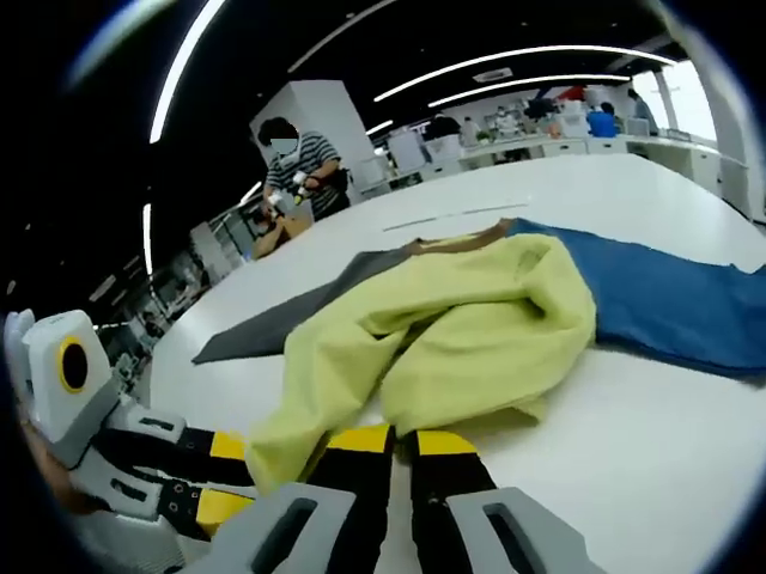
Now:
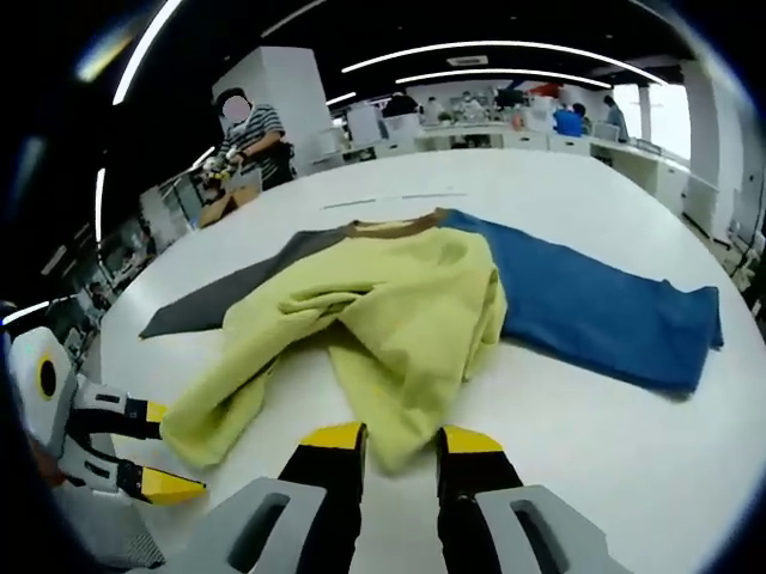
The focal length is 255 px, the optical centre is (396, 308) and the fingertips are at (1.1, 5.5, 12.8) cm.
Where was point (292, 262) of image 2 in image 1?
[357, 283]
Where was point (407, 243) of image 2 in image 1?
[479, 254]
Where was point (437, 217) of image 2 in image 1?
[504, 227]
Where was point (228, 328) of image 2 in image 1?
[289, 352]
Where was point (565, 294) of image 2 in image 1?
[648, 291]
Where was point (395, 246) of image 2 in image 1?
[466, 259]
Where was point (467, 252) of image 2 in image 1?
[544, 257]
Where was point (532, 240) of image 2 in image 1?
[603, 241]
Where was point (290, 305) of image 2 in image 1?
[357, 326]
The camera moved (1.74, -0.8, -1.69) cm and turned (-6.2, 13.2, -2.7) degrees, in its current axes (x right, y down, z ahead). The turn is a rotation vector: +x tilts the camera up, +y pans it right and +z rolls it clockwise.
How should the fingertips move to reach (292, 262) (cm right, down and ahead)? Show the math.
Match in image 1: (357, 283)
Lens distortion: too large to triangulate
Depth by eye ≈ 29.8 cm
Right of the camera ≈ -13.0 cm
Down from the camera ≈ -5.8 cm
Offset = (right, down, depth) − fingertips = (-13.0, -5.8, 29.8) − (1.1, 5.5, 12.8) = (-14.1, -11.3, 17.0) cm
Is that point where the fingertips would close? no
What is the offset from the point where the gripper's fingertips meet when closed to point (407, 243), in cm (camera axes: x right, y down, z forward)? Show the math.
Match in image 1: (479, 254)
Lens distortion: too large to triangulate
Depth by eye ≈ 26.4 cm
Right of the camera ≈ 1.2 cm
Down from the camera ≈ -6.9 cm
Offset = (right, down, depth) − fingertips = (1.2, -6.9, 26.4) − (1.1, 5.5, 12.8) = (0.1, -12.4, 13.6) cm
Is that point where the fingertips would close? no
